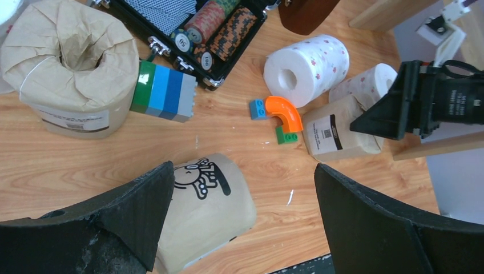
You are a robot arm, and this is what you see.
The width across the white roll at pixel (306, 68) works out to 9 cm.
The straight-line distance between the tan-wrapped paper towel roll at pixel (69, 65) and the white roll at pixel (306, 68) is 31 cm.
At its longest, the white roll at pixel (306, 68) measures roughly 15 cm.
